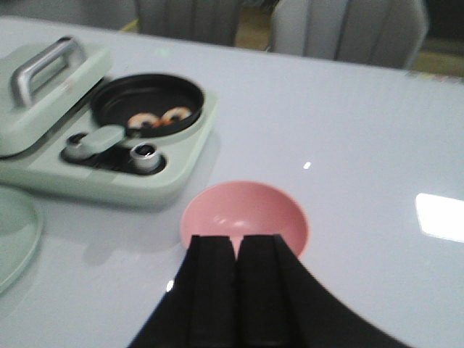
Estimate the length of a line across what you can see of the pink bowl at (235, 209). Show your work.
Physical size ≈ 13.5 cm
Opposite edges: (182, 216), (305, 219)
Size in pixels = √((305 - 182)² + (219 - 216)²) = 123 px
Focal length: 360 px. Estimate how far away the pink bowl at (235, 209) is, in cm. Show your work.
Distance = focal length × physical size / size in pixels = 360 × 13.5 / 123 = 39.5 cm
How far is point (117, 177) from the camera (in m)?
0.418
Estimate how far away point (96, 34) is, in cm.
92.5
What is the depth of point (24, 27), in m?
0.942
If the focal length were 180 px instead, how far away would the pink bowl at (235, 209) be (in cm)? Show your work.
Distance = focal length × physical size / size in pixels = 180 × 13.5 / 123 = 19.8 cm
